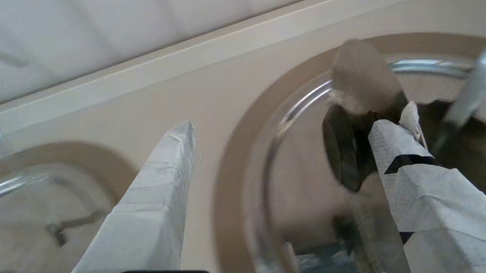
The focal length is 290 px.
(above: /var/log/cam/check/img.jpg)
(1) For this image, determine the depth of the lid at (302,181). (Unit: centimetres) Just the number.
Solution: 21.4
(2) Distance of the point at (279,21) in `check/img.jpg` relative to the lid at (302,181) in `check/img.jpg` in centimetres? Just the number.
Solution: 15.9
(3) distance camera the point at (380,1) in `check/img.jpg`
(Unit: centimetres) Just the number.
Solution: 27.2
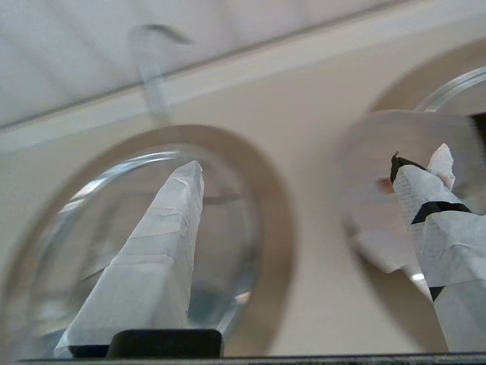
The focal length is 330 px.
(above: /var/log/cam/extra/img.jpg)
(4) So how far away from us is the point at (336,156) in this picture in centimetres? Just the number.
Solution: 28.2
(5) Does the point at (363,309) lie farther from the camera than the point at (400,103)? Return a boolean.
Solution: false
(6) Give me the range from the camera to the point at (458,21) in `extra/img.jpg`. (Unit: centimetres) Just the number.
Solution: 29.4
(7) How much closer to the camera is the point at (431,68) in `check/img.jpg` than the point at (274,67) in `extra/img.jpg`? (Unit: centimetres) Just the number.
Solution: 12.9
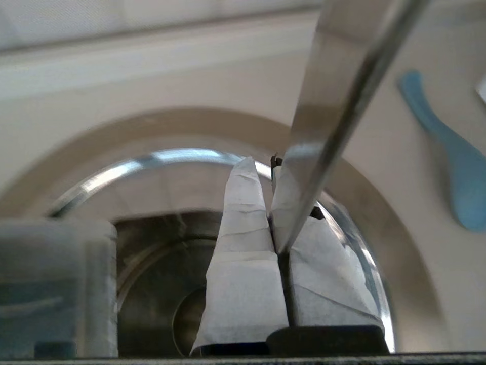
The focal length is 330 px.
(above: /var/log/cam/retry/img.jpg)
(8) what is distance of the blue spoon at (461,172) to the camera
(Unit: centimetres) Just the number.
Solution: 24.7
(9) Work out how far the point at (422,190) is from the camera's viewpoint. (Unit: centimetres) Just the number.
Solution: 25.5
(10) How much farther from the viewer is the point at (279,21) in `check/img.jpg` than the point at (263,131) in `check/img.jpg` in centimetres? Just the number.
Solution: 4.3
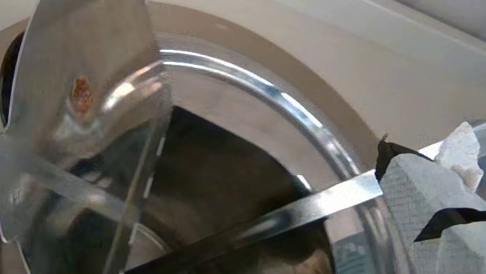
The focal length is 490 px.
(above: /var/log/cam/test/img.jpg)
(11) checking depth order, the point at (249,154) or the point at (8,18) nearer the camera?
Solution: point at (8,18)
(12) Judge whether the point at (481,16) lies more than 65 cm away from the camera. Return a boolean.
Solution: false
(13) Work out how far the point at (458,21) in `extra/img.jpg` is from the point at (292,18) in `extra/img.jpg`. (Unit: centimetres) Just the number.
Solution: 16.1
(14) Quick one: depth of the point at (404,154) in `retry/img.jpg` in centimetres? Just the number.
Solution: 26.6
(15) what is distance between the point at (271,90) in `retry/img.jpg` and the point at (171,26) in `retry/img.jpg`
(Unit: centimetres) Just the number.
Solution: 9.4
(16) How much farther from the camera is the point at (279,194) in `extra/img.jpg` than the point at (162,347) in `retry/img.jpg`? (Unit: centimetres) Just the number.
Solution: 9.8
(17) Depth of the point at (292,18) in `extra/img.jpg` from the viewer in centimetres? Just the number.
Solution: 32.9
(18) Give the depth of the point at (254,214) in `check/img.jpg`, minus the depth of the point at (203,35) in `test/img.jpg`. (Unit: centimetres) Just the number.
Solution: -8.9
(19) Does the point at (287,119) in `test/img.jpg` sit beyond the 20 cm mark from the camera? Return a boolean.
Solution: true
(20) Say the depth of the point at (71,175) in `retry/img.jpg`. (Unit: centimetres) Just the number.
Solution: 21.5
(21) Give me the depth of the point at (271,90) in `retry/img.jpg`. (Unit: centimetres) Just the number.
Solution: 26.7
